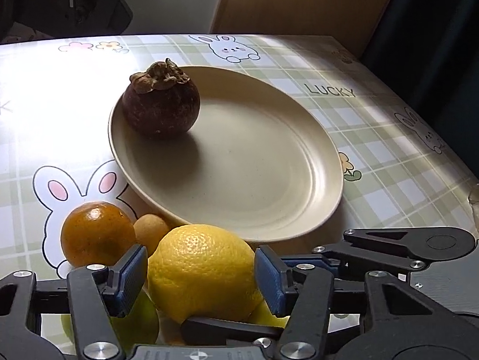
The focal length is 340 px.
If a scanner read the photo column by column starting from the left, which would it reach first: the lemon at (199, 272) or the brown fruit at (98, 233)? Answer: the brown fruit
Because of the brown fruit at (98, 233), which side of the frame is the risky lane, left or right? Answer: left
